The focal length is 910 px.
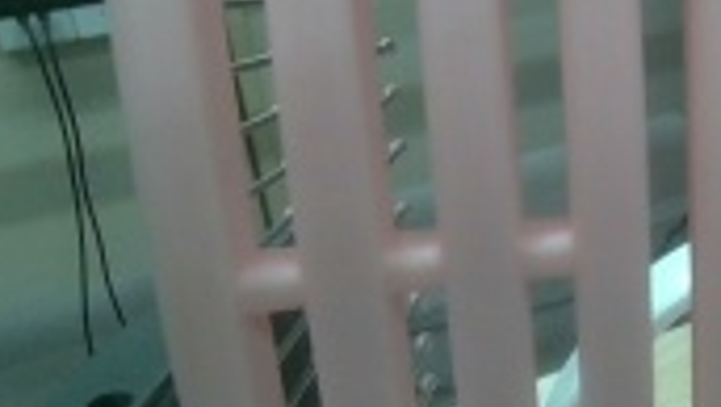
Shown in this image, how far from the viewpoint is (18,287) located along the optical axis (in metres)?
1.334

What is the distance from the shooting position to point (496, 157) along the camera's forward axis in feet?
0.205

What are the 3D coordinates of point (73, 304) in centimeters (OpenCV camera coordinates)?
(-38.6, 14.1, 137.1)

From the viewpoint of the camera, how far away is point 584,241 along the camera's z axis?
0.063 meters

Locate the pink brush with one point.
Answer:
[676, 232]

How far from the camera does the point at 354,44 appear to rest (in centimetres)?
6.3

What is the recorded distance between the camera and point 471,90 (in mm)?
61

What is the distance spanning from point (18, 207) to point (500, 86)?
131.0 cm

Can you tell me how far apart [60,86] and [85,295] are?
0.298 metres

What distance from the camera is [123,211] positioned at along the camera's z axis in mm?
1333

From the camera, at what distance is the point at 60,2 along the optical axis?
2.815 feet

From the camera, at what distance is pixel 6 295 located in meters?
1.334

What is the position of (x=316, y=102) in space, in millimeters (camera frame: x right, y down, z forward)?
(-3, -7, 63)

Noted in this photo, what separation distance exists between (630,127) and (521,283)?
0.045 feet
